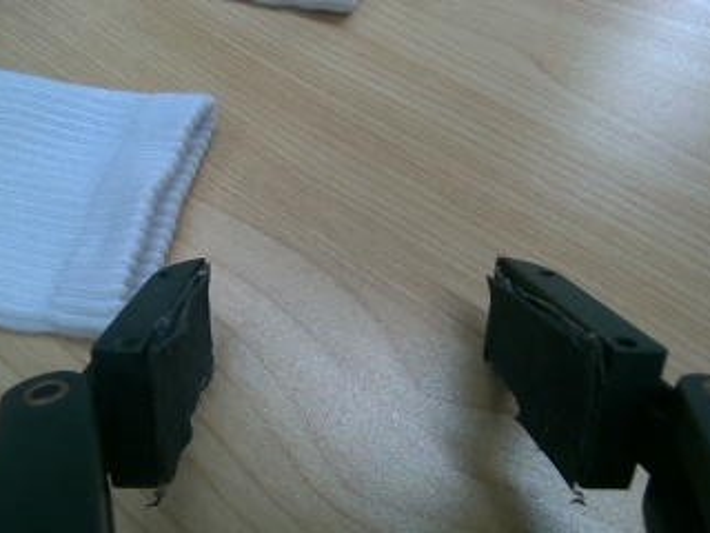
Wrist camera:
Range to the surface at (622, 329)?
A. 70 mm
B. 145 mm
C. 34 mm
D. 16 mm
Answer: A. 70 mm
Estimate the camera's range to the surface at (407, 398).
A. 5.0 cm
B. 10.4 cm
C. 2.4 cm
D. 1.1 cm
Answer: B. 10.4 cm
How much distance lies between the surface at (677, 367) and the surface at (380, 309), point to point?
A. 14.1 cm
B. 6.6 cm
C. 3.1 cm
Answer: B. 6.6 cm
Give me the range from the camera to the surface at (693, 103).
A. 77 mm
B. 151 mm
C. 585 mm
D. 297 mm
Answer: B. 151 mm
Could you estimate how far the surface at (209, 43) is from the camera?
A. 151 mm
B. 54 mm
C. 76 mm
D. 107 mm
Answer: A. 151 mm
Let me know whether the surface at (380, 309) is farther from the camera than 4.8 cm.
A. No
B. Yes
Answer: B. Yes
